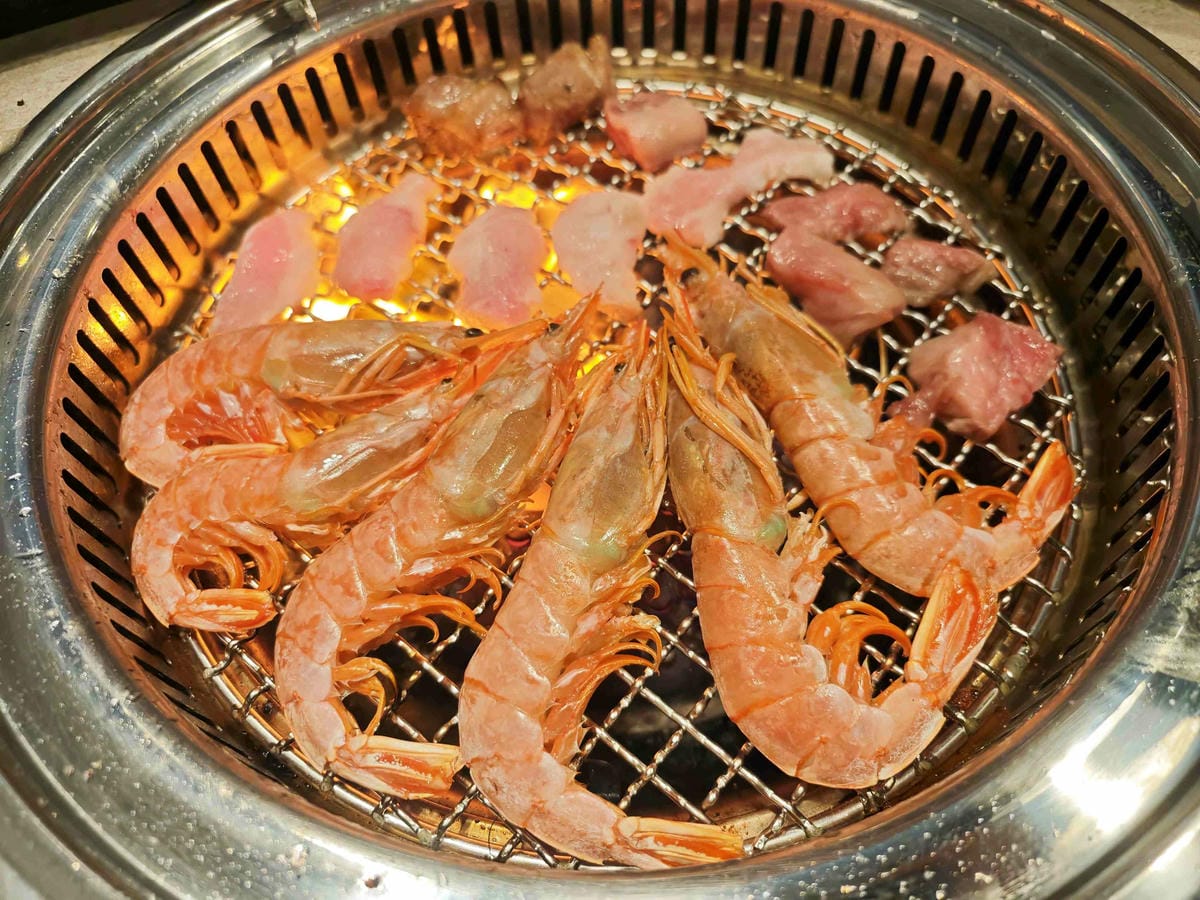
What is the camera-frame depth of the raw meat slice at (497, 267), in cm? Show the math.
Edge pixels: (499, 205), (499, 329)
Real span parallel to the image plane ≈ 4.2 cm
Apparent span = 329 - 205 = 124 px
Focal length ≈ 800 px
Depth = focal length * real span / apparent span = 800 * 4.2 / 124 = 27.1 cm
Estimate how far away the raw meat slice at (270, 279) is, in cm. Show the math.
Edge pixels: (297, 208), (249, 327)
Real span parallel to the image plane ≈ 4.4 cm
Apparent span = sqrt((297 - 249)^2 + (327 - 208)^2) = 128 px
Depth = focal length * real span / apparent span = 800 * 4.4 / 128 = 27.5 cm
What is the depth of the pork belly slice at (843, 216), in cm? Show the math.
Edge pixels: (763, 220), (901, 206)
Real span parallel to the image plane ≈ 4.6 cm
Apparent span = sqrt((901 - 763)^2 + (220 - 206)^2) = 139 px
Depth = focal length * real span / apparent span = 800 * 4.6 / 139 = 26.5 cm
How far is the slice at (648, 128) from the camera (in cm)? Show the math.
Edge pixels: (606, 132), (706, 132)
Real span parallel to the image plane ≈ 3.6 cm
Apparent span = 706 - 606 = 100 px
Depth = focal length * real span / apparent span = 800 * 3.6 / 100 = 28.8 cm
